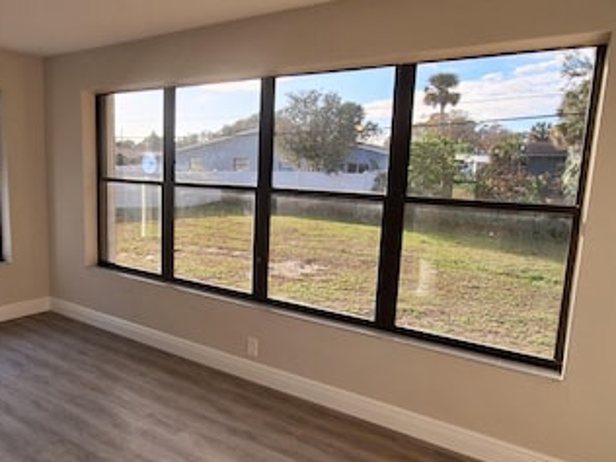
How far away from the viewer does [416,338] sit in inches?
110

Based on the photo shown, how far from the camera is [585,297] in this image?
2.33 metres

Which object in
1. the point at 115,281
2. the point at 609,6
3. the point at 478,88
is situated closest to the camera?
the point at 609,6

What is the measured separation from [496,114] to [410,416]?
1.66m

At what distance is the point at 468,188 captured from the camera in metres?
2.62

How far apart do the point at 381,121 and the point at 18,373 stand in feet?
9.45

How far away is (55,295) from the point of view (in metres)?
4.27

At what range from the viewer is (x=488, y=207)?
2.56 m

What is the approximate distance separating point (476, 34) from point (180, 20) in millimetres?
1757

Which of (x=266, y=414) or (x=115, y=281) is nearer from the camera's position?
(x=266, y=414)

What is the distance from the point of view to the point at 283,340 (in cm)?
308

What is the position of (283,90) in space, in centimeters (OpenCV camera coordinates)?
(-19, -90, 307)

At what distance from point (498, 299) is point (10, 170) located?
12.8ft

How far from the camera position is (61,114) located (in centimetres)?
395

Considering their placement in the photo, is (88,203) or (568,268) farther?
(88,203)

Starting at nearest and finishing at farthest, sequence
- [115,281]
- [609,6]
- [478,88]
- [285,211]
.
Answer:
[609,6], [478,88], [285,211], [115,281]

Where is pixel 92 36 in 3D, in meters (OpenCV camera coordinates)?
(-1.60, -1.43, 3.28)

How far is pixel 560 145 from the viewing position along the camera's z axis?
7.99 feet

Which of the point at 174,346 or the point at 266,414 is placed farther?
the point at 174,346

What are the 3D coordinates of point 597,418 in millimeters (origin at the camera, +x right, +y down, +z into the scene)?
(1272, 850, 2348)

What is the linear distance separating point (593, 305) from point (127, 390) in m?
2.58

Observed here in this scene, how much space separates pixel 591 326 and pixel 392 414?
1.08 metres

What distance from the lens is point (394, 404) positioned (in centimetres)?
277
